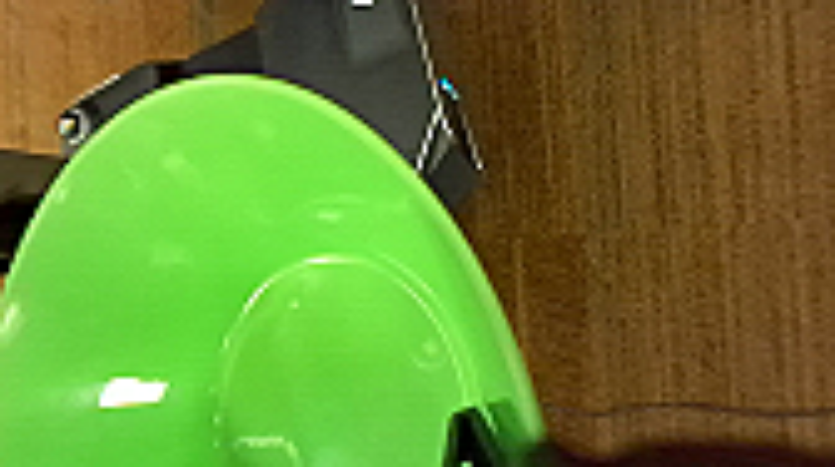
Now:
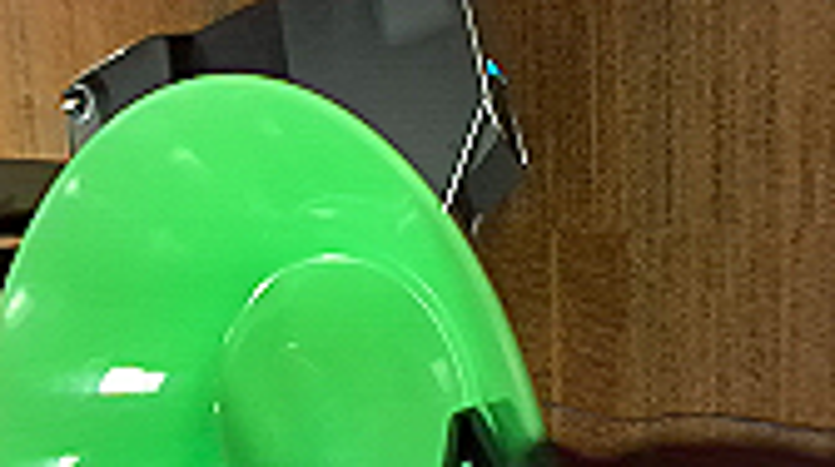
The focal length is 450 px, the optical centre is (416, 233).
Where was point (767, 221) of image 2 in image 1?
[706, 220]
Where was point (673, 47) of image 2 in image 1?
[612, 69]
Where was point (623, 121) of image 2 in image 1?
[573, 135]
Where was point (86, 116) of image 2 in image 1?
[81, 136]
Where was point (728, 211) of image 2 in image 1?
[672, 213]
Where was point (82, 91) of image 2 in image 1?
[77, 116]
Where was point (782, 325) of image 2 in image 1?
[727, 315]
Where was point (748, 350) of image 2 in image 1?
[698, 341]
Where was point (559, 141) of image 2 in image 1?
[517, 154]
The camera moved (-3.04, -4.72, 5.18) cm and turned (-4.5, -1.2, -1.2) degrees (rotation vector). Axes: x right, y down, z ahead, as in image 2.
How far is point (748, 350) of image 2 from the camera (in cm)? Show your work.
Match in image 1: (698, 341)
Lens distortion: small
Corrected for the turn = (698, 341) rotated by (4.5, 1.2, 1.2) degrees = (705, 311)
Parallax in x = 705 - 748 = -43 px
Pixels from centre = 705 - 416 = 289 px
Depth = (focal length * move right - pixels from centre * move ahead) / parallax = (450 * (-3.04) - 289 * 5.18) / (-43) = (-1368 - 1497.02) / (-43) = -2865.02 / (-43) = 66.6 cm
